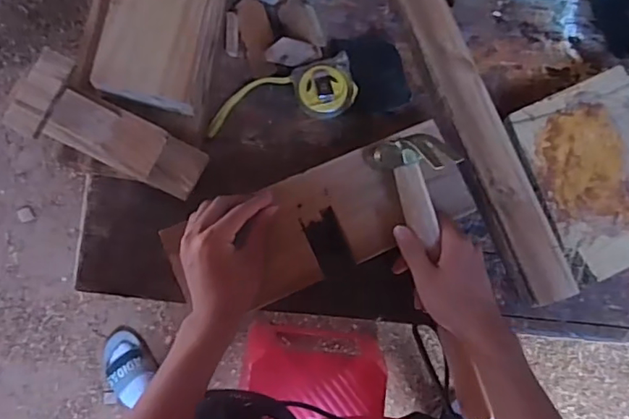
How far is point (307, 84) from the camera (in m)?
0.616
